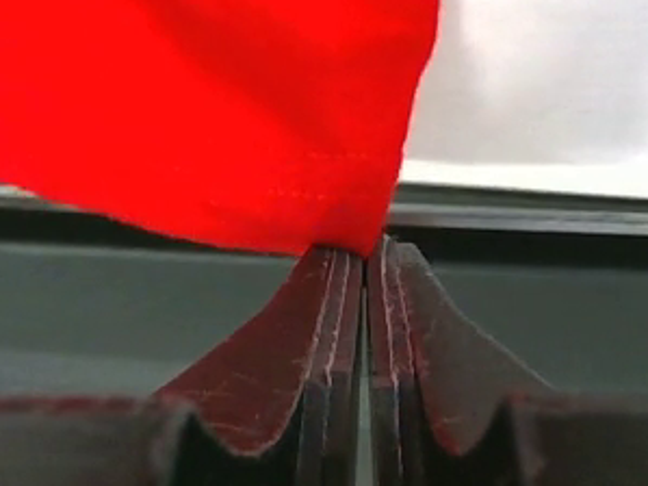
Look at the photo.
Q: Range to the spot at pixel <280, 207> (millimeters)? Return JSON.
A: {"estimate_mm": 157}
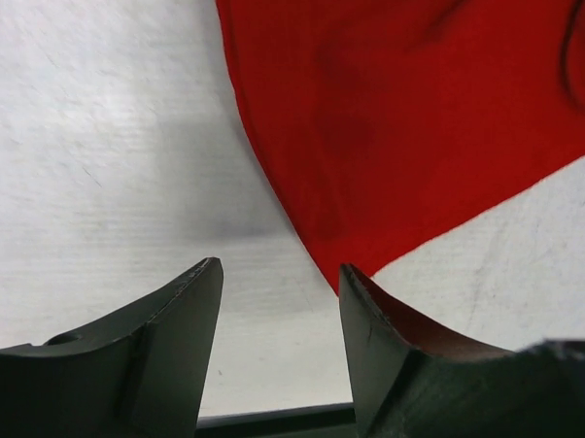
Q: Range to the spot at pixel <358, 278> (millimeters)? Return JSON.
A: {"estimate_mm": 120}
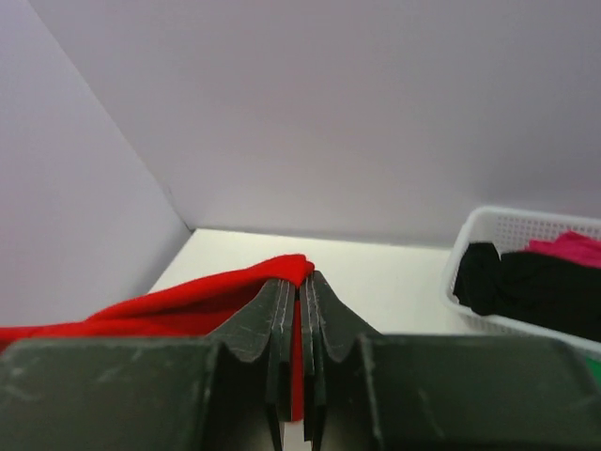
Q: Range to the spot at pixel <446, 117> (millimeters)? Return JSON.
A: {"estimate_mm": 644}
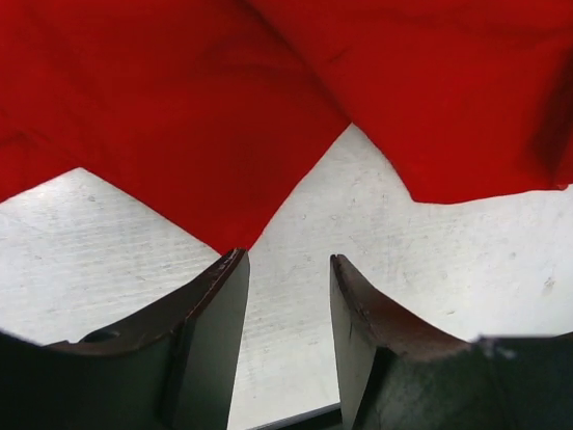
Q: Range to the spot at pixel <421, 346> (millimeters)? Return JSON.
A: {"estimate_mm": 67}
